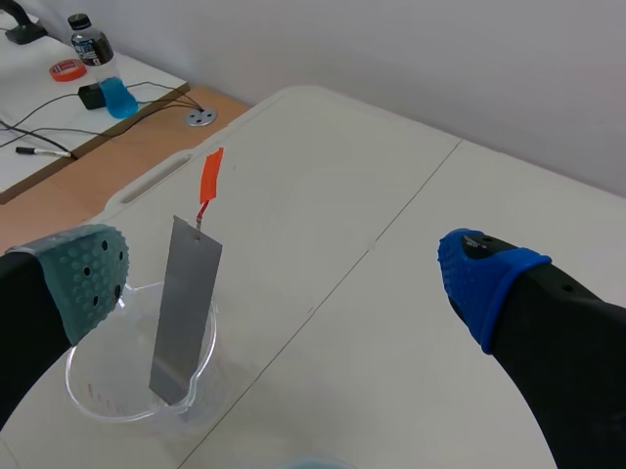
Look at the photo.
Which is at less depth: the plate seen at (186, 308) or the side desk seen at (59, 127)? the plate
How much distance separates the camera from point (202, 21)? 84.4 centimeters
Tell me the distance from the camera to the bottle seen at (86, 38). 78.7 centimeters
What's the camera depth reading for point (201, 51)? 91.9 centimeters
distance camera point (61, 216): 74.7 centimeters
